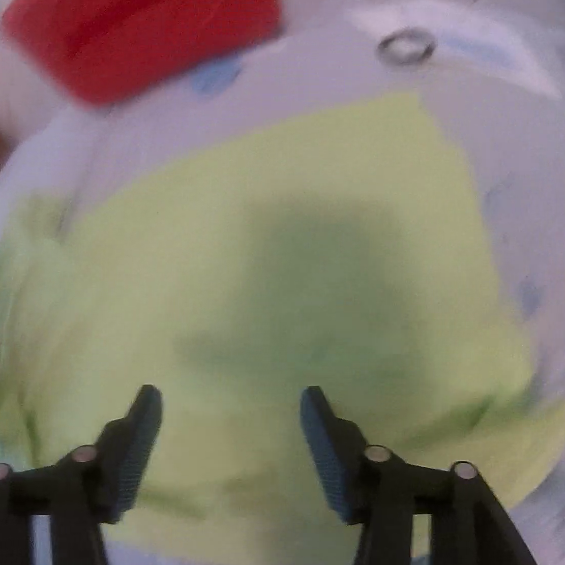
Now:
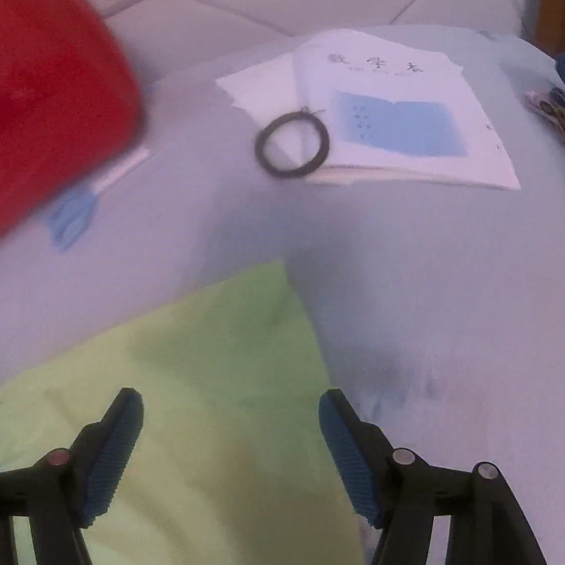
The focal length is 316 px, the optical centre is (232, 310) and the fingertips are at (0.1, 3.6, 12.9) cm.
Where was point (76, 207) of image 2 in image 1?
[221, 71]
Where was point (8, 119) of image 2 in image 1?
out of view
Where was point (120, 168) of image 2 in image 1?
[262, 50]
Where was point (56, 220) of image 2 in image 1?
[198, 81]
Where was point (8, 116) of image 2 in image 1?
out of view
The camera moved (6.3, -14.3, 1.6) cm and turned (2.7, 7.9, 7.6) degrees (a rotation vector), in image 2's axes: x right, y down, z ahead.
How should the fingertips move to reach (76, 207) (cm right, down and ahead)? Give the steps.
Same point in image 1: (221, 71)
Lens distortion: too large to triangulate
Depth ≈ 25.7 cm
Right of the camera ≈ -14.6 cm
Down from the camera ≈ -9.6 cm
Offset = (right, down, depth) - fingertips = (-14.6, -9.6, 25.7) - (0.1, 3.6, 12.9) = (-14.7, -13.2, 12.8) cm
Between the fingers? no
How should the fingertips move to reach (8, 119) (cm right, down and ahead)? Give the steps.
Same point in image 1: out of view, so can't triangulate
Depth ≈ 16.7 cm
Right of the camera ≈ -17.7 cm
Down from the camera ≈ -15.2 cm
Offset = (right, down, depth) - fingertips = (-17.7, -15.2, 16.7) - (0.1, 3.6, 12.9) = (-17.8, -18.8, 3.8) cm
Between the fingers? no
